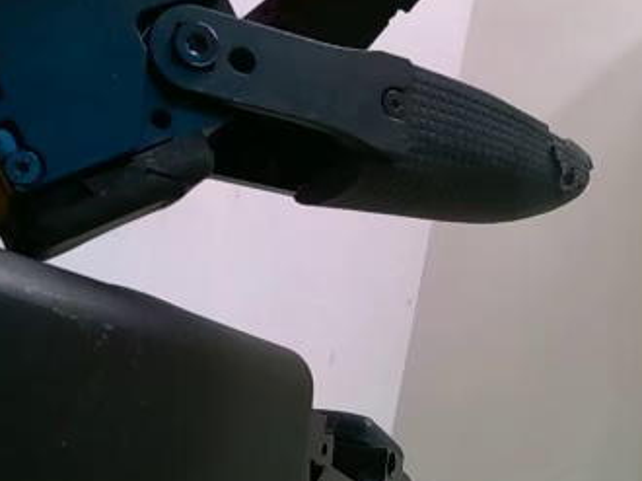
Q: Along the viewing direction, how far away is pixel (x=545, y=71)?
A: About 916 mm from the camera.
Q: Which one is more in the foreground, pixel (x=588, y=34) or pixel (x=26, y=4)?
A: Pixel (x=26, y=4), I think.
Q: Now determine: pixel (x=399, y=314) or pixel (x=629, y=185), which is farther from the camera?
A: The farther one is pixel (x=629, y=185).
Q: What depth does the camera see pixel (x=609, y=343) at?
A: About 811 mm.
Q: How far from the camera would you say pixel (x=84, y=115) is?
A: Pixel (x=84, y=115) sits about 82 mm away.
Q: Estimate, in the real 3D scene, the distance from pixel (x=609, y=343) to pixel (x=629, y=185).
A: 172 mm
